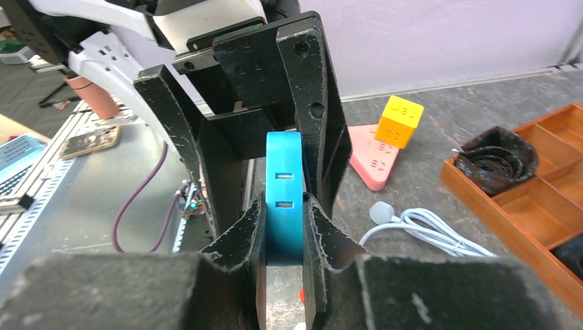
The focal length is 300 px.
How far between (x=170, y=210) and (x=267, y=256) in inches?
20.72

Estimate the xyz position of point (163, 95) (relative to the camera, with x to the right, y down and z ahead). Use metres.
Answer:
(-0.073, -0.040, 0.170)

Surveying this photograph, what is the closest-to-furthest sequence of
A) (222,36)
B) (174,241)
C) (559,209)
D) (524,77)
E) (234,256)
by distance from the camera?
(234,256), (222,36), (559,209), (174,241), (524,77)

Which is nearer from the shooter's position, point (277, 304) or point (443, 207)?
point (277, 304)

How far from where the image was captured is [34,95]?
2.723 meters

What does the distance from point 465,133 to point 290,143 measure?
0.547 metres

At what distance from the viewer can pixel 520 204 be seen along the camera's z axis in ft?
1.484

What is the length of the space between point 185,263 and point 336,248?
0.054 meters

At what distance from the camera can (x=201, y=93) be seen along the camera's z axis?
7.98 inches

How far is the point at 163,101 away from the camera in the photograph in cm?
17.2

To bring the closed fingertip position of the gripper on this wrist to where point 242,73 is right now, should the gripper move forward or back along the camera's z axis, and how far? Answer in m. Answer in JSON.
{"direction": "forward", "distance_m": 0.025}

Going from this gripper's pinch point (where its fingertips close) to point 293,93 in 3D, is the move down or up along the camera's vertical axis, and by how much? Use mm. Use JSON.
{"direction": "up", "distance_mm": 56}

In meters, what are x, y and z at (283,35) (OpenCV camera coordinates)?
(-0.003, -0.063, 0.144)

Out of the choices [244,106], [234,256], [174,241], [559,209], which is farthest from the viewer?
[174,241]

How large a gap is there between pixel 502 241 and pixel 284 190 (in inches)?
17.14

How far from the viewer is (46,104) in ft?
8.412

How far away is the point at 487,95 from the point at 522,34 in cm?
17.4

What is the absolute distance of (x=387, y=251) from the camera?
448mm

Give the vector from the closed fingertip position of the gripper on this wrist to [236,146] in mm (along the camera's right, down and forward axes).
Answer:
(-39, -32, 78)

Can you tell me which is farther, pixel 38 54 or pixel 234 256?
pixel 38 54

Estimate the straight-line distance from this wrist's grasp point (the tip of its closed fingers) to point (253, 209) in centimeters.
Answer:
3.4

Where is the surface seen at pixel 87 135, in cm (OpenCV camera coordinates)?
(-52.9, -7.9, 77.0)

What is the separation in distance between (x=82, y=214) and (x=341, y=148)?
24.33 inches

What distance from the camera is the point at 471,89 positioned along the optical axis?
64.1cm

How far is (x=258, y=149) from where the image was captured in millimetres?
231

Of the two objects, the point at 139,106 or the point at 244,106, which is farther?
the point at 139,106

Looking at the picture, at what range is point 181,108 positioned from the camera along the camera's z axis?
0.175m
